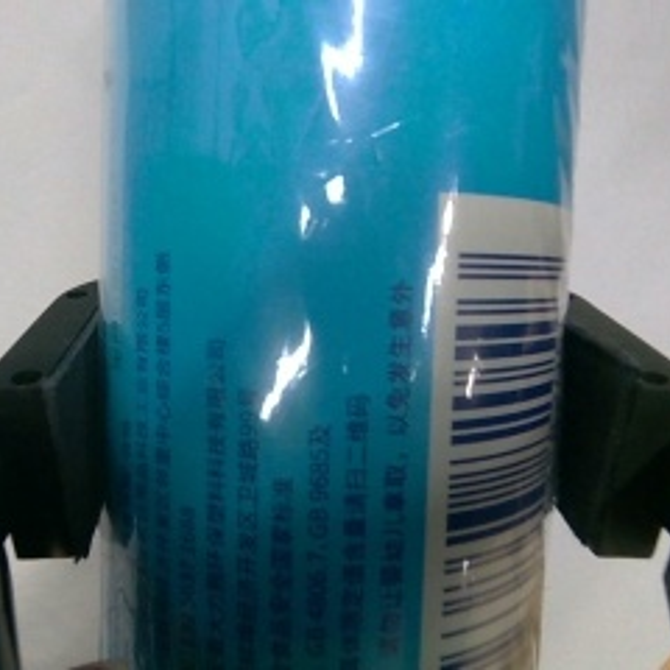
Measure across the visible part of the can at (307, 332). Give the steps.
Real span ≈ 5.8 cm
Edge pixels: (106, 329), (555, 337)
Span in pixels = √((555 − 106)² + (337 − 329)²) = 449 px
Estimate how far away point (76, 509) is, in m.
0.081
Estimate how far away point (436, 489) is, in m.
0.070
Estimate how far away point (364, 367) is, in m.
0.067
